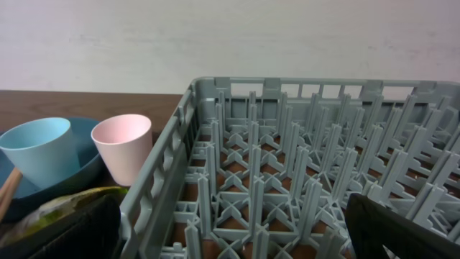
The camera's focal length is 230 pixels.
What's the approach distance from the fingertips to the dark-blue plate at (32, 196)? I need it in centimetres.
approx. 13.0cm

How far must I translate sideways so my jaws align with the dark-blue plate? I need it in centimetres.
left 22.0cm

